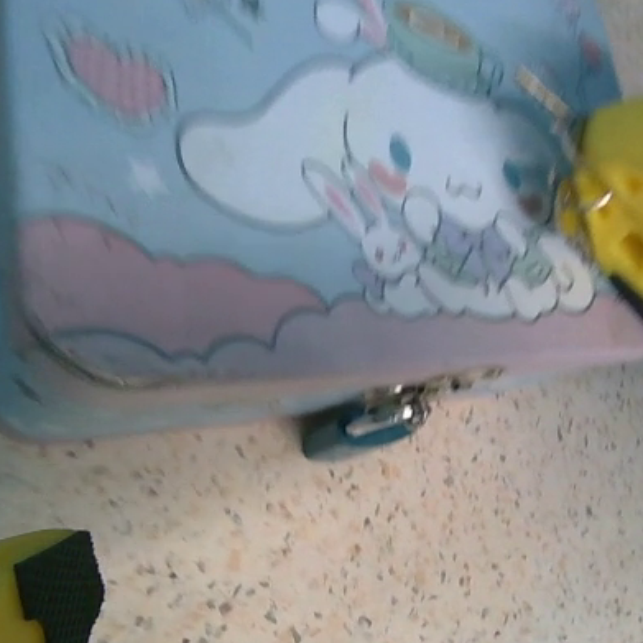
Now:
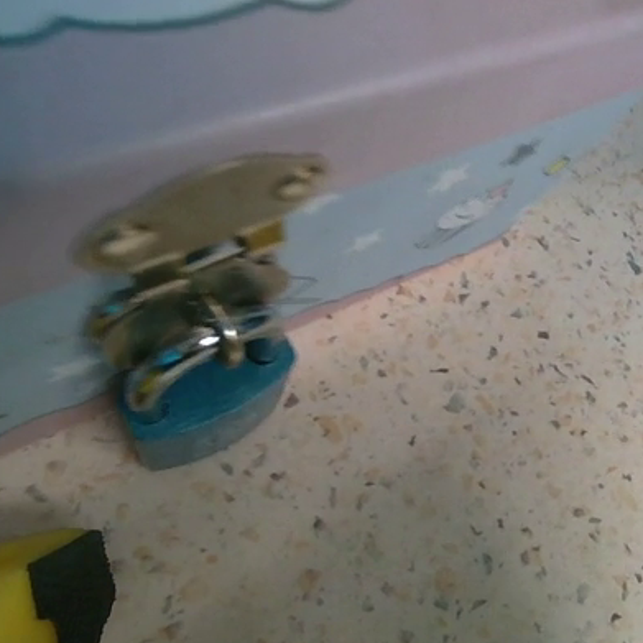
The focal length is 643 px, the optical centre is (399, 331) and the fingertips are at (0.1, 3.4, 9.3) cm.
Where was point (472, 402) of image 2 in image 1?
[458, 483]
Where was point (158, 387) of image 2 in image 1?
[371, 426]
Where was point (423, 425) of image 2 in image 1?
[430, 486]
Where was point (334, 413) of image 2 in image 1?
[390, 463]
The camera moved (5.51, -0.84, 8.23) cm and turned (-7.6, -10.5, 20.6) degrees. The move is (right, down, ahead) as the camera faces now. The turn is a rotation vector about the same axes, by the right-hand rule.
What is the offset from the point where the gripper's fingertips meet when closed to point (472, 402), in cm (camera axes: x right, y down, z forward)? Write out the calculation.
Match in image 1: (458, 483)
Lens distortion: small
With the camera's turn undone = (458, 483) rotated by (7.6, 10.5, -20.6) degrees = (612, 349)
Shift in x = 612 - 472 = 140 px
Pixels from centre = 612 - 399 = 213 px
Depth = (focal length × move right - pixels from centre × move ahead) / shift = (643 × 5.51 - 213 × 8.23) / 140 = (3542.93 - 1752.99) / 140 = 1789.94 / 140 = 12.8 cm
Right of the camera = (x - centre x) × depth / focal length = (472 - 399) × 12.8 / 643 = 1.5 cm
Down from the camera = (y - centre y) × depth / focal length = (402 - 331) × 12.8 / 643 = 1.4 cm
Offset = (right, down, depth) - fingertips = (1.5, 1.4, 12.8) - (0.1, 3.4, 9.3) = (1.4, -2.0, 3.5) cm
Is that point where the fingertips would close? no
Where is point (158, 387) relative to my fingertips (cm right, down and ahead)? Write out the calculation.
Match in image 1: (371, 426)
Lens distortion: small
With the camera's turn undone = (371, 426) rotated by (7.6, 10.5, -20.6) degrees = (507, 325)
Shift in x = 507 - 158 = 349 px
Pixels from centre = 507 - 399 = 108 px
Depth = (focal length × move right - pixels from centre × move ahead) / shift = (643 × 5.51 - 108 × 8.23) / 349 = (3542.93 - 888.84) / 349 = 2654.09 / 349 = 7.6 cm
Right of the camera = (x - centre x) × depth / focal length = (158 - 399) × 7.6 / 643 = -2.8 cm
Down from the camera = (y - centre y) × depth / focal length = (387 - 331) × 7.6 / 643 = 0.7 cm
Offset = (right, down, depth) - fingertips = (-2.8, 0.7, 7.6) - (0.1, 3.4, 9.3) = (-2.9, -2.7, -1.7) cm
Is that point where the fingertips would close? no
